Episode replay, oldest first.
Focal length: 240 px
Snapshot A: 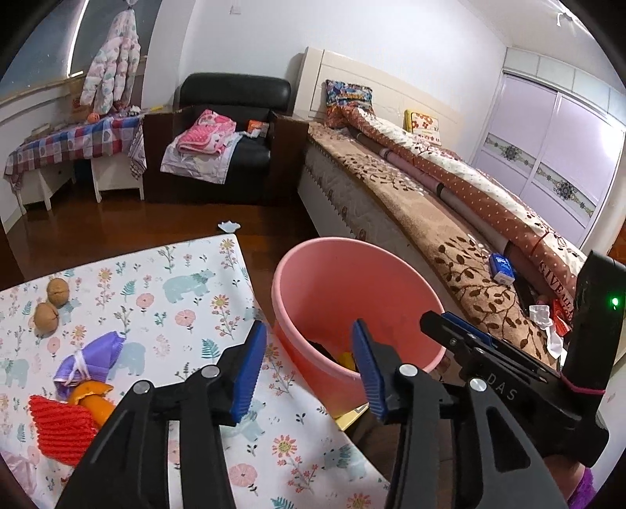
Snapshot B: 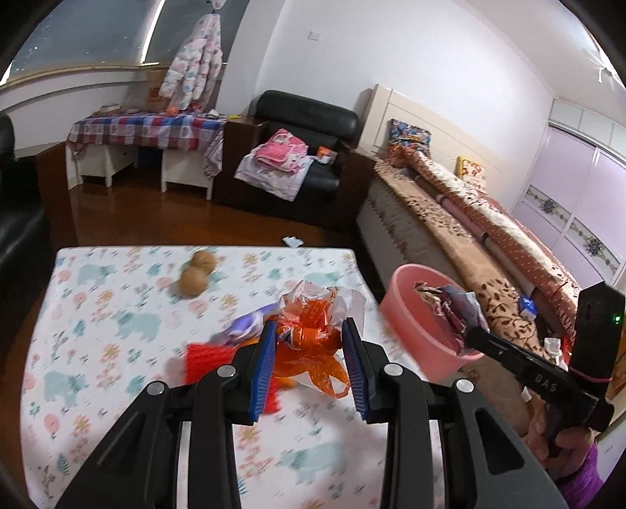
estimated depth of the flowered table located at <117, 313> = 21.7 cm.
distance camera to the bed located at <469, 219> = 91.0 cm.
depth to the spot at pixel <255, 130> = 117.5 cm.
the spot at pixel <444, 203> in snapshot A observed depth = 70.8 cm.
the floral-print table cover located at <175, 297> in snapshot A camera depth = 24.4 cm.
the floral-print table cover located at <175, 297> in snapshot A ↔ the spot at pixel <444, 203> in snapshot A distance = 80.1 cm.
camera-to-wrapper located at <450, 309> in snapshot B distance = 18.8 cm.
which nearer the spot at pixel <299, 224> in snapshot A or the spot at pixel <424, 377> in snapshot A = The spot at pixel <424, 377> in snapshot A.
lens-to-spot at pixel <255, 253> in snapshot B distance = 37.1 cm.
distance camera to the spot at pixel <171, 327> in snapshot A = 21.7 cm.
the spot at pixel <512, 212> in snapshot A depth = 46.5 cm.
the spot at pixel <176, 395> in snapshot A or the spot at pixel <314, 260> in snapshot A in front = The spot at pixel <176, 395> in snapshot A.
